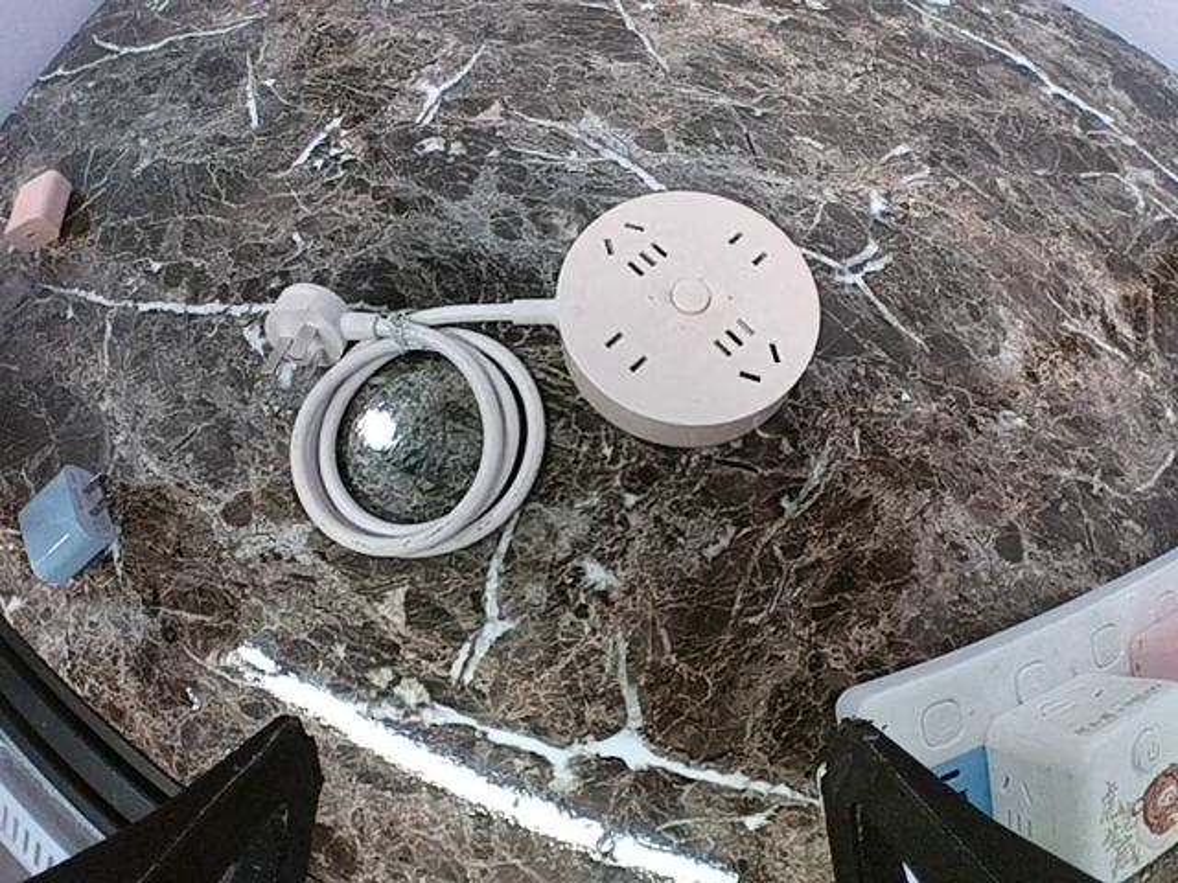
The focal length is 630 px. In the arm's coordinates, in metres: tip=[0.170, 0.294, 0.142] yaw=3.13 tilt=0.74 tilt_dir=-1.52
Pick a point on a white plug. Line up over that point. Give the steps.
White plug: pixel (304, 332)
Where the gripper would land: (595, 687)
Offset right in the image ~ -0.113 m
Offset up in the image ~ 0.133 m
Image right, in the arm's axes = (cos(yaw), sin(yaw)) = (cos(3.13), sin(3.13)) = (-1.000, 0.012)
Image up, in the arm's axes = (-sin(yaw), cos(yaw)) = (-0.012, -1.000)
Move = offset right * image right + offset up * image up = -0.113 * (-1.000, 0.012) + 0.133 * (-0.012, -1.000) = (0.111, -0.134) m
Target = tip + move = (0.170, 0.294) + (0.111, -0.134) = (0.281, 0.160) m
Distance to move = sqrt(0.111**2 + (-0.134)**2) = 0.174 m
Lined up before moving (within 0.02 m)? 0.174 >= 0.02, so no
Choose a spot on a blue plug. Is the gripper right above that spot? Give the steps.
Blue plug: pixel (67, 528)
Where the gripper would land: (595, 687)
Offset right in the image ~ -0.240 m
Offset up in the image ~ 0.050 m
Image right, in the arm's axes = (cos(yaw), sin(yaw)) = (cos(3.13), sin(3.13)) = (-1.000, 0.012)
Image up, in the arm's axes = (-sin(yaw), cos(yaw)) = (-0.012, -1.000)
Move = offset right * image right + offset up * image up = -0.240 * (-1.000, 0.012) + 0.050 * (-0.012, -1.000) = (0.239, -0.053) m
Target = tip + move = (0.170, 0.294) + (0.239, -0.053) = (0.409, 0.241) m
Distance to move = sqrt(0.239**2 + (-0.053)**2) = 0.245 m
Lined up (within 0.02 m)? 0.245 >= 0.02, so no
